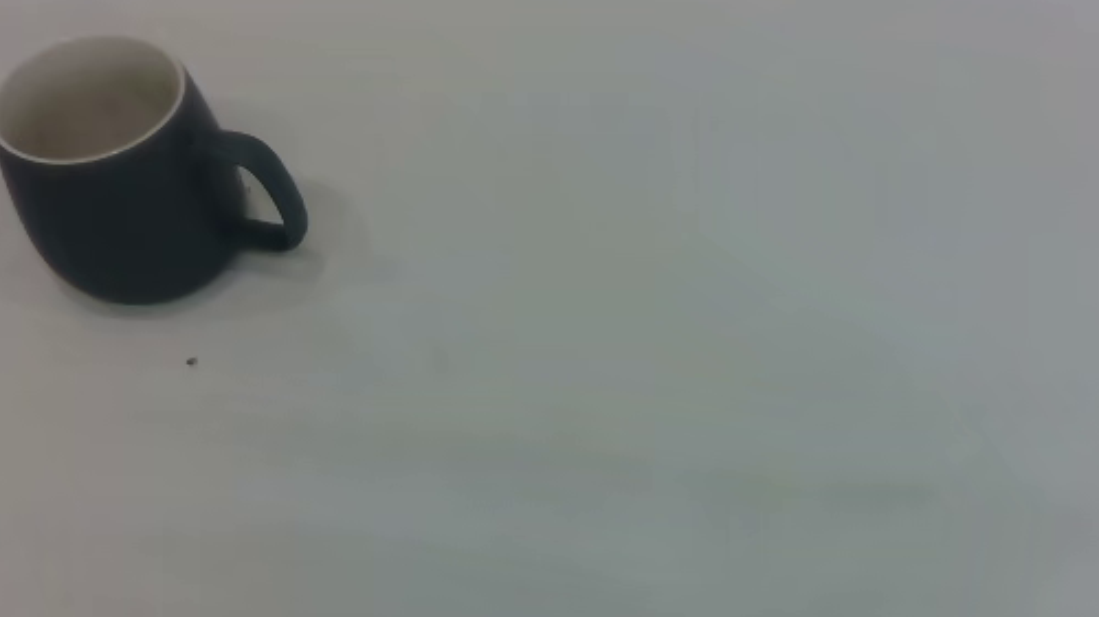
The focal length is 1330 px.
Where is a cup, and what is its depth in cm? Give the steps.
Pixel: (119, 170)
Edge pixels: (20, 212), (218, 128)
Size in the image = sqrt((218 - 20)**2 + (212 - 128)**2) = 215 px
Actual size ~ 8.8 cm
Depth = focal length * actual size / size in the image = 1330 * 8.8 / 215 = 54.4 cm
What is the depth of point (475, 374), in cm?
58.4
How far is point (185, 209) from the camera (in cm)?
57.2
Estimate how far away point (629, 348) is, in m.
0.591
